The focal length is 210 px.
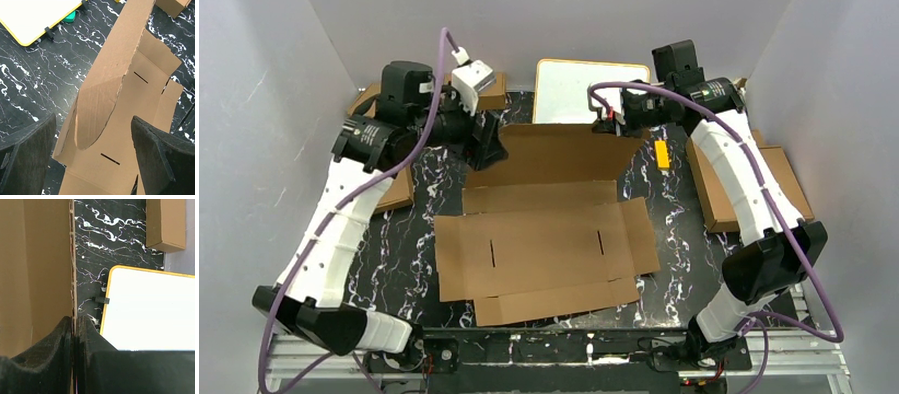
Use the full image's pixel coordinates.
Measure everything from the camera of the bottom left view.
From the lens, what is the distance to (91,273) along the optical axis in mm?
496

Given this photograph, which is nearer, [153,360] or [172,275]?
[153,360]

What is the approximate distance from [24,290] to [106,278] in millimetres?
236

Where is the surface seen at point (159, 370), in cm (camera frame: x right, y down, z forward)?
(0.9, 1.1, 3.2)

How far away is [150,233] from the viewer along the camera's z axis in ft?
1.893

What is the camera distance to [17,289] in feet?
1.067

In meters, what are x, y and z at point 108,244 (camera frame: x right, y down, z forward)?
(0.027, -0.128, 0.525)

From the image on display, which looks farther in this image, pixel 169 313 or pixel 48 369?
pixel 169 313

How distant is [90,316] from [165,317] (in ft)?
0.531

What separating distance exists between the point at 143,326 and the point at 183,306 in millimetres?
95

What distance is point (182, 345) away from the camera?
0.454m

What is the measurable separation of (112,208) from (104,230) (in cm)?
6.7

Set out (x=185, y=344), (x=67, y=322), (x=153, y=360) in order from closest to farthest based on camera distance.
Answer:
(x=153, y=360) → (x=67, y=322) → (x=185, y=344)

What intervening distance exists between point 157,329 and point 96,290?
15.9 centimetres

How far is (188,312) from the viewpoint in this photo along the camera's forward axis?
0.465 metres

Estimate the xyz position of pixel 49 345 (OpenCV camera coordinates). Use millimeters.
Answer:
(-20, 21, 89)

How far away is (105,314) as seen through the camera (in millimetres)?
472

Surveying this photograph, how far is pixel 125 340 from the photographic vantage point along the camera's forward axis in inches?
18.18

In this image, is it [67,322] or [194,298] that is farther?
[194,298]

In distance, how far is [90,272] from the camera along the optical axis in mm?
493

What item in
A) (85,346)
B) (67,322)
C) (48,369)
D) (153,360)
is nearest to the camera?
(153,360)

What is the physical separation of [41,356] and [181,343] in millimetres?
433

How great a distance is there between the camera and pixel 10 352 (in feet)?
1.159
